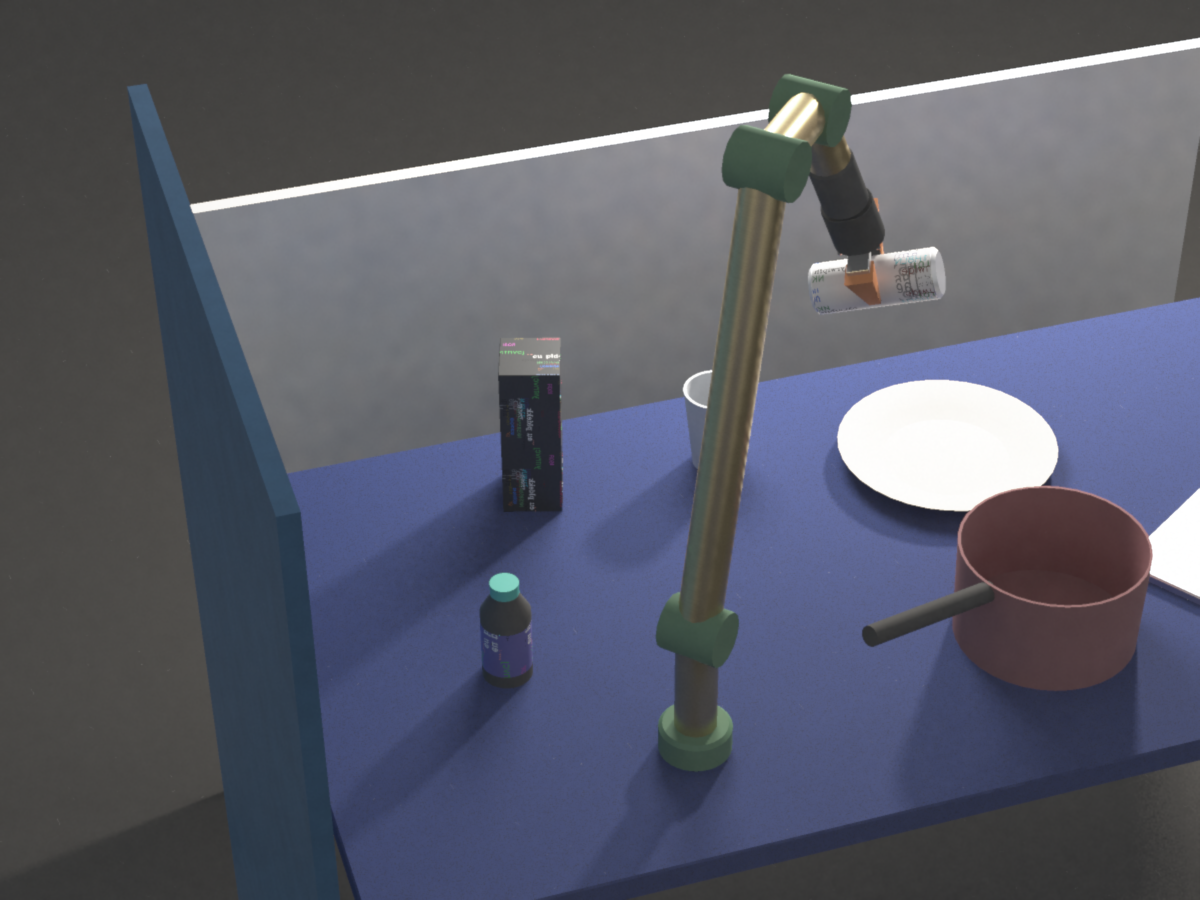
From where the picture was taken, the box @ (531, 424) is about 2.72 m away.
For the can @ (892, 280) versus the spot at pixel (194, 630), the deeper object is the spot at pixel (194, 630).
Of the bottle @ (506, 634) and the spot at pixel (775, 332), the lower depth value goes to the bottle @ (506, 634).
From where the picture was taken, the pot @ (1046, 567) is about 2.69 m away.
